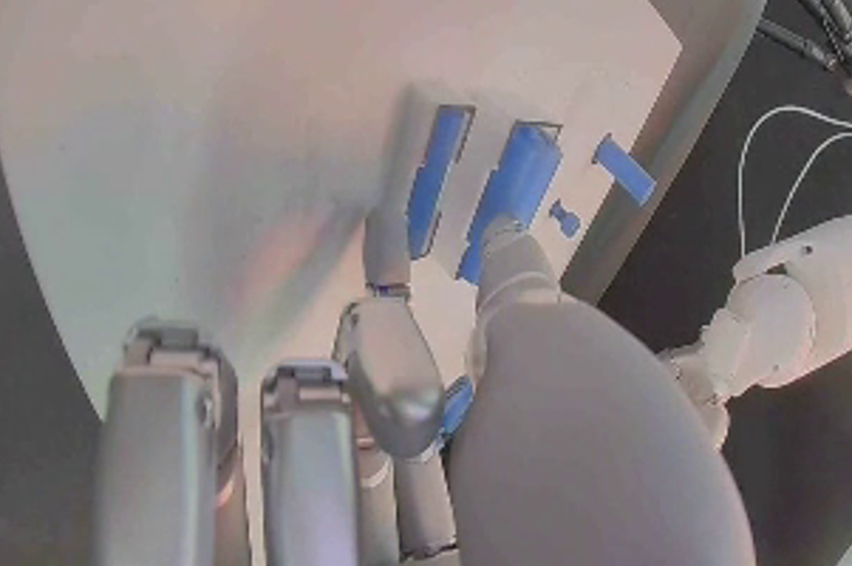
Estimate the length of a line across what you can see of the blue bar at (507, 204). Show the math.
Physical span ~ 2.3 cm
Edges: (484, 193), (533, 216)
Span in the image = sqrt((533 - 484)**2 + (216 - 193)**2) = 54 px
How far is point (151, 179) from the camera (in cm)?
7.1
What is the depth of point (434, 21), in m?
0.103
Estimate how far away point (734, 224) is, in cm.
59.9
